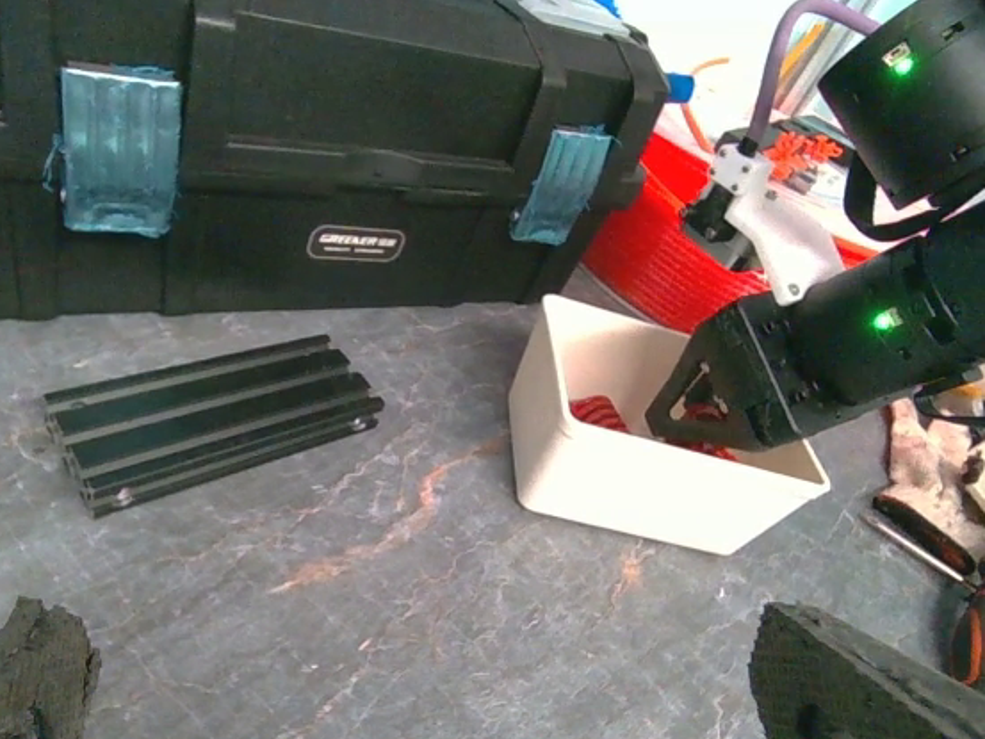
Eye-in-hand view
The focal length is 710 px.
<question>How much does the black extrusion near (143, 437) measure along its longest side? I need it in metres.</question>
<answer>0.147</answer>
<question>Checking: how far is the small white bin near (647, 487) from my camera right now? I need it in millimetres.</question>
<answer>350</answer>
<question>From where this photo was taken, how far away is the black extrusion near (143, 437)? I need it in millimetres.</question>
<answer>304</answer>
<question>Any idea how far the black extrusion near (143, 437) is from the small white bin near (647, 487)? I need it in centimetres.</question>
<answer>23.7</answer>
